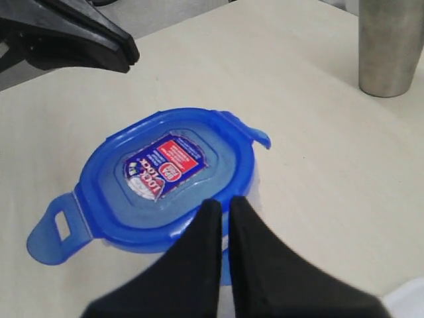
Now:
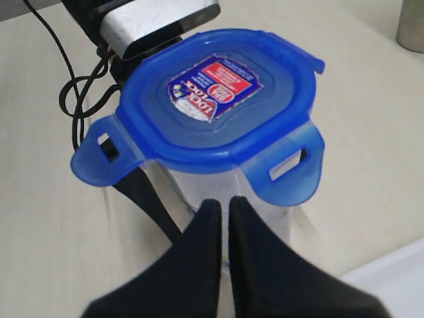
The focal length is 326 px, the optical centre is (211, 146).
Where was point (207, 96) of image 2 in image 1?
[158, 174]
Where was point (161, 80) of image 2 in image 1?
[120, 157]
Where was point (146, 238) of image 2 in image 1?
hidden
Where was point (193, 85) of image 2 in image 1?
[147, 163]
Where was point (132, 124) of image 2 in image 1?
[87, 203]
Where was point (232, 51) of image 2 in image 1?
[185, 129]
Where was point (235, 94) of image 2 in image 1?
[182, 173]
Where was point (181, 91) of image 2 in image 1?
[135, 169]
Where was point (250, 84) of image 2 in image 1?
[197, 163]
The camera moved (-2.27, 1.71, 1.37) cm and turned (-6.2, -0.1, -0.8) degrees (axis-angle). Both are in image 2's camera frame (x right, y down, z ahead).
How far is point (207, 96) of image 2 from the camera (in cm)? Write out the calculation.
Same point in image 1: (158, 174)
Lens distortion: small
With the camera's turn undone = (158, 174) rotated by (6.2, 0.1, 0.8) degrees = (159, 138)
Parallax in x = 159 - 207 = -48 px
Pixels from centre = 159 - 211 = -52 px
Depth = (focal length * move right - pixels from centre * move ahead) / parallax = (326 * (-2.27) - (-52) * 1.37) / (-48) = (-740.02 - (-71.24)) / (-48) = -668.78 / (-48) = 13.9 cm
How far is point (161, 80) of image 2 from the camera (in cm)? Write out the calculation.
Same point in image 1: (120, 157)
Lens distortion: small
With the camera's turn undone = (120, 157) rotated by (6.2, 0.1, 0.8) degrees = (120, 120)
Parallax in x = 120 - 161 = -41 px
Pixels from centre = 120 - 211 = -91 px
Depth = (focal length * move right - pixels from centre * move ahead) / parallax = (326 * (-2.27) - (-91) * 1.37) / (-41) = (-740.02 - (-124.67)) / (-41) = -615.35 / (-41) = 15.0 cm
